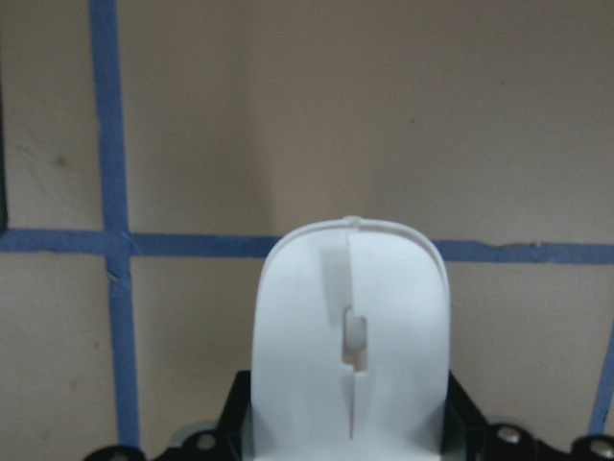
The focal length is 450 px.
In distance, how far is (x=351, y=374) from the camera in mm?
129

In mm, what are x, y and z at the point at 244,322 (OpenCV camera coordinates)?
(-29, 41, 200)

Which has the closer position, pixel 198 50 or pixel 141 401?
pixel 198 50

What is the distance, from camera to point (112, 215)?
182 millimetres

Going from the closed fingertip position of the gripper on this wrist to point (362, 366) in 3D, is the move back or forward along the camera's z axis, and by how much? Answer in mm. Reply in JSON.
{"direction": "back", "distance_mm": 32}

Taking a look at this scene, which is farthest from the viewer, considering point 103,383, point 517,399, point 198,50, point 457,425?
point 517,399

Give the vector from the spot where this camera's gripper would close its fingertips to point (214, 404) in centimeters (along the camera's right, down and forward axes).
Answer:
(-5.6, 2.4, 4.8)

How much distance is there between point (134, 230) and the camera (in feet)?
0.605

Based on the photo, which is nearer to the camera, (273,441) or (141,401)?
(273,441)

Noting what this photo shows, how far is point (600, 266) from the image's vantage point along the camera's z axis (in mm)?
212

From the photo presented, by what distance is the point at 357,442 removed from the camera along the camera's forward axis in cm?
13.4

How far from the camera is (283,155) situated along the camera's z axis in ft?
0.602

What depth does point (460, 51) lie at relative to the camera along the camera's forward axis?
0.181m

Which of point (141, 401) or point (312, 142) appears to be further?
point (141, 401)

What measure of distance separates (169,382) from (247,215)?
86mm

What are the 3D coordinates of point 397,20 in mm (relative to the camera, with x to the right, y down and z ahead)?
(35, -83, 175)

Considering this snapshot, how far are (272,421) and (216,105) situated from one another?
0.385ft

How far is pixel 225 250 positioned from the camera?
7.51 inches

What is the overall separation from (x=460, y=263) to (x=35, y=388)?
0.198m

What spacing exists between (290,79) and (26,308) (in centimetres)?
14.6

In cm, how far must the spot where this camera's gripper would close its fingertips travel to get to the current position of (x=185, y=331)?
7.7

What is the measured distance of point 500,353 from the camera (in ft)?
0.715

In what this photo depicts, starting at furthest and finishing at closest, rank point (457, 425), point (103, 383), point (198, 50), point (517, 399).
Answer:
point (517, 399) > point (103, 383) > point (198, 50) > point (457, 425)

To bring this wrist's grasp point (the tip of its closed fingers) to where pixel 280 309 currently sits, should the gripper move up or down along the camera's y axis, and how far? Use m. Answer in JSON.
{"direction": "up", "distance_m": 0.035}

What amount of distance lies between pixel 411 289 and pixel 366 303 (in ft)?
0.043

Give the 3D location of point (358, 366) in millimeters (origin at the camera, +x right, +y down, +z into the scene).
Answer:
(14, 39, 128)

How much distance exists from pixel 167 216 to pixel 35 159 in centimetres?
5.4
